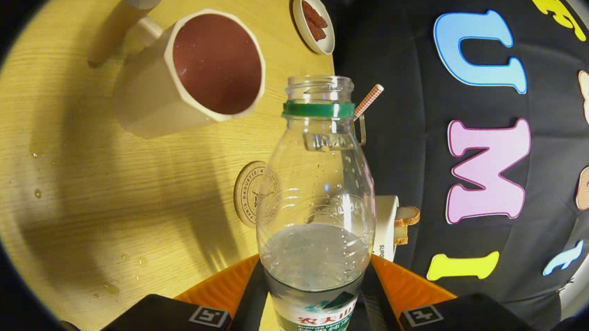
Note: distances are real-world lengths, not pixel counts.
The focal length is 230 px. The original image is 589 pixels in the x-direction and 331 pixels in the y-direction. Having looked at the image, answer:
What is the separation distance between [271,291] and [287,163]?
0.09 metres

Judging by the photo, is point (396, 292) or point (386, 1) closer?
point (396, 292)

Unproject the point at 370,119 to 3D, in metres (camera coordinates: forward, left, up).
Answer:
(0.620, -0.215, 0.154)

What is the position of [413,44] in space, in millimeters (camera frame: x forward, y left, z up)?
(518, -338, 413)

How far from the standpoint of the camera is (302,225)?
0.10 metres

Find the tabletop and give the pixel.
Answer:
(94, 210)

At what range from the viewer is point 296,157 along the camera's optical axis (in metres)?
0.09

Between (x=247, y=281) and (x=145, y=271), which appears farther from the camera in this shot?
(x=145, y=271)

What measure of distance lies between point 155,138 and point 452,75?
688 mm

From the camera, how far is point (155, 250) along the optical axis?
5.97 inches

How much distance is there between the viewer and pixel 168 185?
0.595 feet

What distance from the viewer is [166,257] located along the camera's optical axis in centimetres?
15.7

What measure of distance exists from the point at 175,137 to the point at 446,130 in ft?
2.03

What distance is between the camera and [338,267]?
0.316 ft

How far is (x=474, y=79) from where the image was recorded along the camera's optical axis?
44.9cm

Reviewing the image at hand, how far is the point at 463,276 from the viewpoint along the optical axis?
53.6 cm

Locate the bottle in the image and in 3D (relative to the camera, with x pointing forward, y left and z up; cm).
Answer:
[315,210], at (9.4, -0.9, -2.2)

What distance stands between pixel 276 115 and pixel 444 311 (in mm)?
338

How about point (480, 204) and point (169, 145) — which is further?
point (480, 204)
